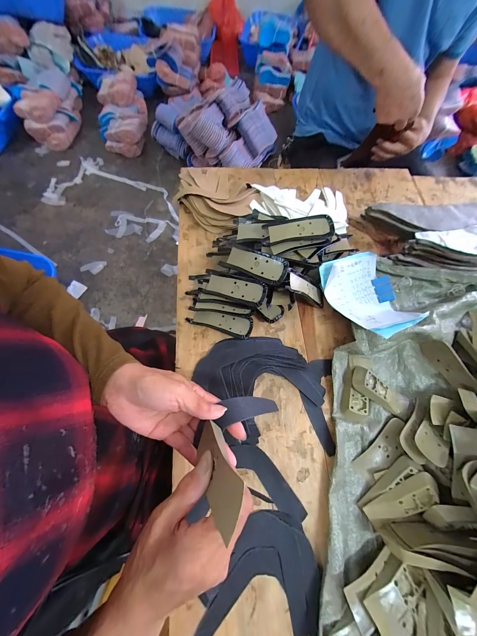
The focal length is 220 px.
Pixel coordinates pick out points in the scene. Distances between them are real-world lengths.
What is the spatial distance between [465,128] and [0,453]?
2.887 metres

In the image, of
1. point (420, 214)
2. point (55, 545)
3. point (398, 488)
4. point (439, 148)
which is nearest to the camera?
point (55, 545)

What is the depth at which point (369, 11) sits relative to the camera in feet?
1.469

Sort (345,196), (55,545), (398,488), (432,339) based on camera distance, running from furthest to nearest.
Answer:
(345,196) → (432,339) → (398,488) → (55,545)

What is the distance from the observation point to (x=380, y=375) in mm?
388

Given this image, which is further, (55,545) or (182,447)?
(182,447)

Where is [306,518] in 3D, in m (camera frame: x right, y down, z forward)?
(0.098, 0.290, 0.312)

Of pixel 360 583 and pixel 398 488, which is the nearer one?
pixel 360 583

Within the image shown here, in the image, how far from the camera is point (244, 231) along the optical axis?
0.403 m

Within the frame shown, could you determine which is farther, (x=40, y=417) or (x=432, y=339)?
(x=432, y=339)

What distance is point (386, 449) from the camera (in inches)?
13.46

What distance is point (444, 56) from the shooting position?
679mm

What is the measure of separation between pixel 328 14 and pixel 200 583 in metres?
0.944

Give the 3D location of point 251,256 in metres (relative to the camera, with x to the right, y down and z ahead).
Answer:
(0.023, -0.104, 0.364)

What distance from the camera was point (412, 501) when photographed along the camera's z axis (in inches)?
11.90

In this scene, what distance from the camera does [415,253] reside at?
1.388 feet

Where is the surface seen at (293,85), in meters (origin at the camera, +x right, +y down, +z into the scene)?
(0.463, -1.960, 1.821)

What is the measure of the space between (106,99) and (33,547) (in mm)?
2173

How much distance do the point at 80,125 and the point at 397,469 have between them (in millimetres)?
2300

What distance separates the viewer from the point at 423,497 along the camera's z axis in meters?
0.301

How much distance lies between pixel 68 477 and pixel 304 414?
1.021ft

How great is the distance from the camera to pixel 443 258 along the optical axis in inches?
16.65

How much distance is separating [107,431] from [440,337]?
0.532m
